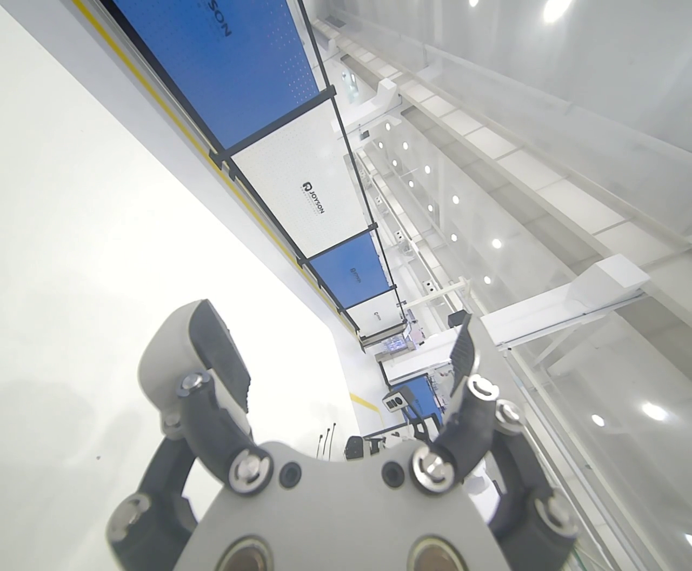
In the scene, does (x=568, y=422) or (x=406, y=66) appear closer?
(x=568, y=422)

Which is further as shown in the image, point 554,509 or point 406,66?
point 406,66

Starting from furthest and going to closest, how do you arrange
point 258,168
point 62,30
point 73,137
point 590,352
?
1. point 590,352
2. point 258,168
3. point 62,30
4. point 73,137

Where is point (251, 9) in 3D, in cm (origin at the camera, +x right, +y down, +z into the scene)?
(-47.3, -150.0, 128.5)

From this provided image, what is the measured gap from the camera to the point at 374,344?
370.2 centimetres

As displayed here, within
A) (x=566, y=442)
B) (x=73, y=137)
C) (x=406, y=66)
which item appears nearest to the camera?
(x=73, y=137)

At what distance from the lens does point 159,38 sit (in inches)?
51.43

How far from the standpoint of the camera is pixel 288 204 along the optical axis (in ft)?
6.222

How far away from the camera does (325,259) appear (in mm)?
2341

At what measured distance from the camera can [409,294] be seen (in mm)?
4767

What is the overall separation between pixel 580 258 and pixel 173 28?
168.51 inches

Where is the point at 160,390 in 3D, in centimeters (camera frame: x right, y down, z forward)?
(-5.7, 3.1, 7.7)

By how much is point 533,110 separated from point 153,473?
467.1cm

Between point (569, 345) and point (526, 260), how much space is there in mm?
1307

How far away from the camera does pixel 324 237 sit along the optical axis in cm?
216.1

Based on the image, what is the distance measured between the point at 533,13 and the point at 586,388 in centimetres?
471.7

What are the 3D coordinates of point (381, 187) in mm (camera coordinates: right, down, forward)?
(990, -2425, 5614)

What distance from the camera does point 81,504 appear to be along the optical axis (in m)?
0.147

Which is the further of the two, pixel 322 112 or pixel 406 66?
pixel 406 66

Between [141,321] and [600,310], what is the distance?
3.691 metres

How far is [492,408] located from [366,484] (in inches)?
1.72

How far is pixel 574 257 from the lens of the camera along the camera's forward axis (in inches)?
118.16

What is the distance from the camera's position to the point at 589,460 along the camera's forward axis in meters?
3.497
